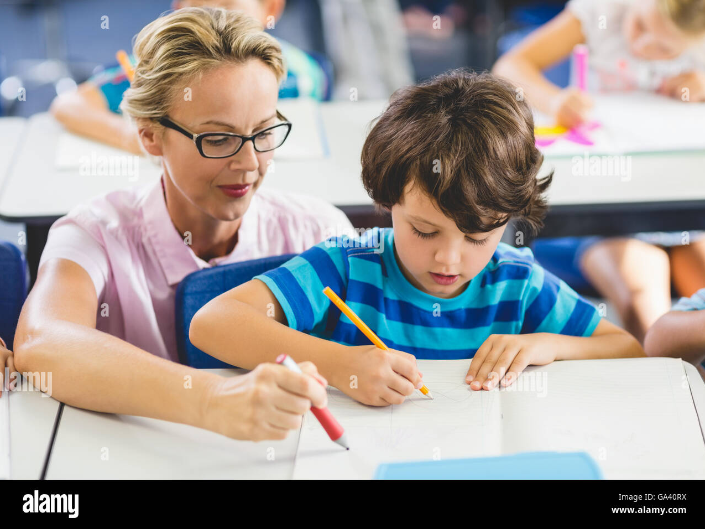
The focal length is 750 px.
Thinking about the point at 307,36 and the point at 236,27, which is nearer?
the point at 236,27

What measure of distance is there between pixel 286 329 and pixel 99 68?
1821 millimetres

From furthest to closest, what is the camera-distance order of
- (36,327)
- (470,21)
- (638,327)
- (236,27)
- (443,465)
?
(470,21), (638,327), (236,27), (36,327), (443,465)

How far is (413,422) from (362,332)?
11.3 inches

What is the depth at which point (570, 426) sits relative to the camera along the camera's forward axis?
1.04 meters

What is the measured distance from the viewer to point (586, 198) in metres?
1.82

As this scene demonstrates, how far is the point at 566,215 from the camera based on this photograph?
2092 mm

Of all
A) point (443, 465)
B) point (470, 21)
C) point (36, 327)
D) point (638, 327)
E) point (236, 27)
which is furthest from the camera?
point (470, 21)

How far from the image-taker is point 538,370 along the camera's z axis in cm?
118

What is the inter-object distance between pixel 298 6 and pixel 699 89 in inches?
127

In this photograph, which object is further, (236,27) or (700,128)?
(700,128)

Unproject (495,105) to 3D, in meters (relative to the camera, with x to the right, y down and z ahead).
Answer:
(0.23, -0.25, 1.19)

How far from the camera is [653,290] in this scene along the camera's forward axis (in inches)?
73.4

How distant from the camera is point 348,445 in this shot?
0.99 m

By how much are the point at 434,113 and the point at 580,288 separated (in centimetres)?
116

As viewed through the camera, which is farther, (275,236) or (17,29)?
(17,29)

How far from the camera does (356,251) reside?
132cm

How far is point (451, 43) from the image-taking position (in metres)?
4.55

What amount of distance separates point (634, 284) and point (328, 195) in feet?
2.62

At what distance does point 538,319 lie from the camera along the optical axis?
133 centimetres

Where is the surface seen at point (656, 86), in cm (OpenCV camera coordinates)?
(97, -57, 240)

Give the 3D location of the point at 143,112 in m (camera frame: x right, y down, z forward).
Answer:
(-0.38, -0.27, 1.35)

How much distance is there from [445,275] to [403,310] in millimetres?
148
